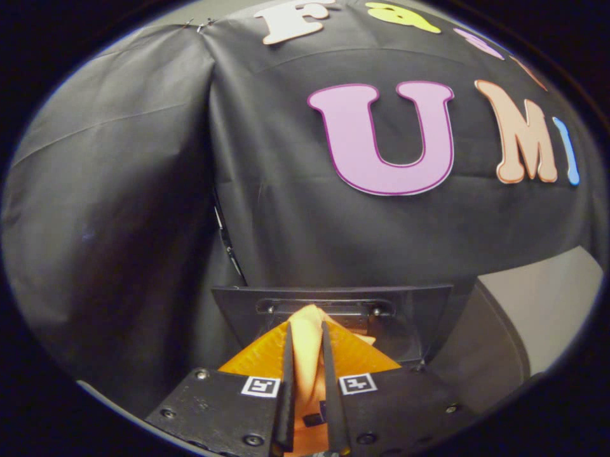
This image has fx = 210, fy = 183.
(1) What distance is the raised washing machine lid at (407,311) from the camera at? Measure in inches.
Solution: 8.9
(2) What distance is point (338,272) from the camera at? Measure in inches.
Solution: 20.3
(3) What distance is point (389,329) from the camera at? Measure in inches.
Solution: 9.5
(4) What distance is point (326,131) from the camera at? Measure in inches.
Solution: 15.4
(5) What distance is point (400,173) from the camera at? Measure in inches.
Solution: 15.1
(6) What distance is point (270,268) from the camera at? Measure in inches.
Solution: 18.6
